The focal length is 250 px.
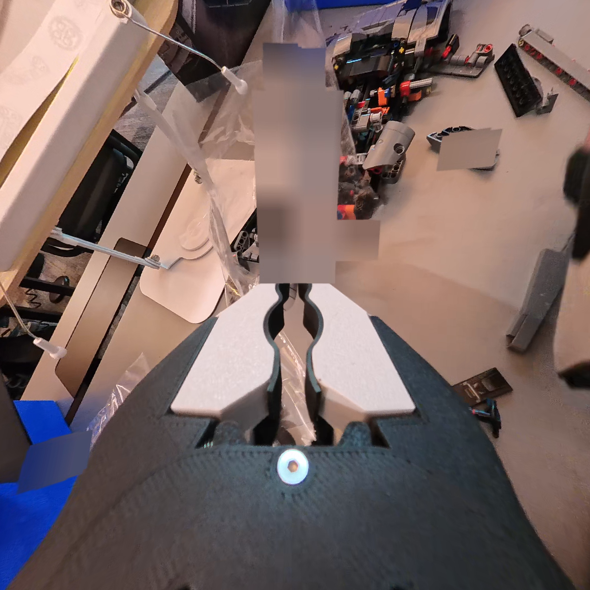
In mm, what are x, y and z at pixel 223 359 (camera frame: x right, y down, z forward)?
(-22, 20, 78)

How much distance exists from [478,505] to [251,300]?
8.7 centimetres

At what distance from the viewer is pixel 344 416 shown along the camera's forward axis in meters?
0.07

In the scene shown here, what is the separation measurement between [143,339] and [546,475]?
411 mm

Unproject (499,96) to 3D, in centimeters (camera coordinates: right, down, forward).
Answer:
(17.9, -17.4, 21.7)

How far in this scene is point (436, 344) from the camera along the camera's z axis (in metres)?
0.19

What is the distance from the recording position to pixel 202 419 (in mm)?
62

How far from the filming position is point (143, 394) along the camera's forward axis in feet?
0.22

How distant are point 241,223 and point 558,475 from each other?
13.39 inches

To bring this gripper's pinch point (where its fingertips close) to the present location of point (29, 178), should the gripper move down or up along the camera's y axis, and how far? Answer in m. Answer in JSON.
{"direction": "up", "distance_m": 0.062}

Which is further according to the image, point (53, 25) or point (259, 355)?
point (53, 25)

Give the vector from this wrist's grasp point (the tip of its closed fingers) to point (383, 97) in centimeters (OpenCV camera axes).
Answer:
(8.7, -17.7, 9.0)

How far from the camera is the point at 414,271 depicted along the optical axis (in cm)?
21.1

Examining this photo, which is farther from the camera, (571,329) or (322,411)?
(571,329)

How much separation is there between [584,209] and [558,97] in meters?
0.20

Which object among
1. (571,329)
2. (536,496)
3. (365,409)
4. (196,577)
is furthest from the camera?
(536,496)

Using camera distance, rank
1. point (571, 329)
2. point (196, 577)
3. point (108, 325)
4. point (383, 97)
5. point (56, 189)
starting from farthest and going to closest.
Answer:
point (108, 325) → point (383, 97) → point (56, 189) → point (571, 329) → point (196, 577)

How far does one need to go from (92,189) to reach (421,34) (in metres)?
1.24

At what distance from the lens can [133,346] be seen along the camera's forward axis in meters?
0.35

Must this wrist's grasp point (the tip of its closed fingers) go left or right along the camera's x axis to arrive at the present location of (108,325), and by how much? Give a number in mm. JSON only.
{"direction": "left", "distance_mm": 293}

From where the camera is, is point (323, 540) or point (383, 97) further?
point (383, 97)

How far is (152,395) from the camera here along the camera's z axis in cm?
6.7

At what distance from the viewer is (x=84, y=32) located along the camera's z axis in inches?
6.60

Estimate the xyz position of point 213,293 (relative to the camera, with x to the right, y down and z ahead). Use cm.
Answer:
(-9.9, -0.2, 30.3)

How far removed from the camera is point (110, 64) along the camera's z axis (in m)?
0.17

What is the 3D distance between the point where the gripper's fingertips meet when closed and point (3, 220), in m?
0.20

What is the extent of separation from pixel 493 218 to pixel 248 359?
0.730 feet
